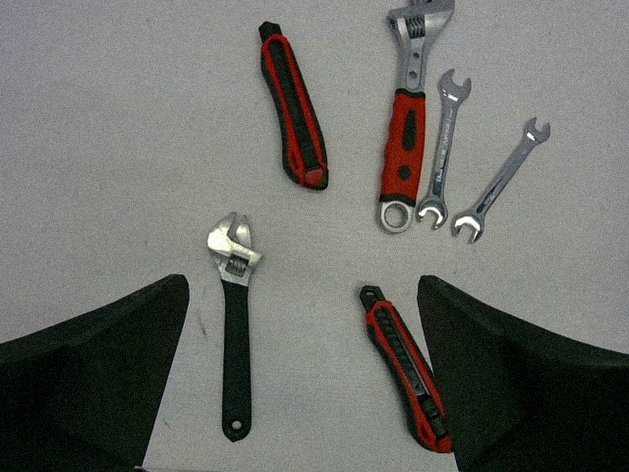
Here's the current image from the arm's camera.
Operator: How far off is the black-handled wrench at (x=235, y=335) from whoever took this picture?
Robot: 32.1 cm
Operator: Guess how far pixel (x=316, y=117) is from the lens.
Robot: 34.1 cm
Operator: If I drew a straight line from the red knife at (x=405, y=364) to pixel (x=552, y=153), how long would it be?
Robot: 25.3 cm
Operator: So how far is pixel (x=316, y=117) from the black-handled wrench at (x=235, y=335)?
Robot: 20.2 cm
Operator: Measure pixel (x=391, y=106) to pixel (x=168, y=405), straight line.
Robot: 33.1 cm
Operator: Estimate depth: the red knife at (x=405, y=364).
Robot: 32.5 cm
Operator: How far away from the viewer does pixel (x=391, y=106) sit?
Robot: 36.3 cm
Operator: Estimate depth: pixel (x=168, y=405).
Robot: 31.7 cm
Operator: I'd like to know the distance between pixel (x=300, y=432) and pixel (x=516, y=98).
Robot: 37.5 cm
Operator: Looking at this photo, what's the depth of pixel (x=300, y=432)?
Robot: 32.6 cm
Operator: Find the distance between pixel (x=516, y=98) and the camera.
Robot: 37.8 cm
